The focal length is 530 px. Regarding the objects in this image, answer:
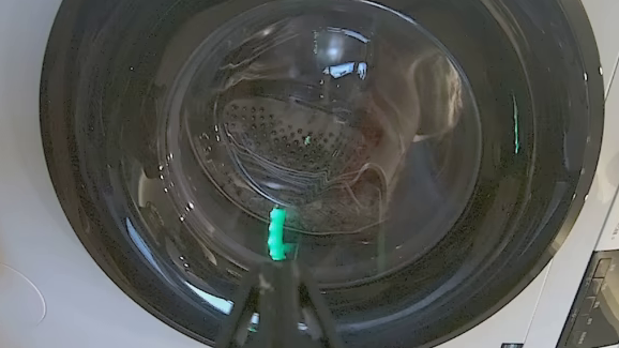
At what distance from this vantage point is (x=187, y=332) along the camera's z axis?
559 mm

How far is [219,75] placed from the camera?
0.473 m

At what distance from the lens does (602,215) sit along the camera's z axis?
486 mm

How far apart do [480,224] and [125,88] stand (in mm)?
338

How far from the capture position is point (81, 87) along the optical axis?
17.13 inches

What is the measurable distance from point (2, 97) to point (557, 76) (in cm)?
47.5

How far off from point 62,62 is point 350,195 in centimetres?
28.4

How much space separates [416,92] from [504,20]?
101 millimetres

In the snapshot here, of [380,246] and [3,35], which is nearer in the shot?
[3,35]

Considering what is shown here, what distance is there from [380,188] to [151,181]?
8.68 inches

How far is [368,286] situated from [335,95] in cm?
20.2

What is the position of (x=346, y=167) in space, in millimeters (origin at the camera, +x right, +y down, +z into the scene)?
(35, -6, 509)

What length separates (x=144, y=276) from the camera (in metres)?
0.523

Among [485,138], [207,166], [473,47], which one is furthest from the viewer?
[207,166]

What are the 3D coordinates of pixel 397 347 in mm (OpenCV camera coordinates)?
(93, 184, 546)

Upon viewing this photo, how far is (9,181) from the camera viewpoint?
52.7 cm

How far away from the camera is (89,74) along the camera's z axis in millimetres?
431

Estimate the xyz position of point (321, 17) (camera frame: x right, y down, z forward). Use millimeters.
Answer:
(10, -128, 439)

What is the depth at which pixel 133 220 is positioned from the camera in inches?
19.71

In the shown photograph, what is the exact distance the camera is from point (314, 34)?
0.450m

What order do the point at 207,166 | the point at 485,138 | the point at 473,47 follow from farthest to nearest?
the point at 207,166 > the point at 485,138 > the point at 473,47

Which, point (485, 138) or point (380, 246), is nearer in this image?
point (485, 138)

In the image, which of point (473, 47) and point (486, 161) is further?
point (486, 161)
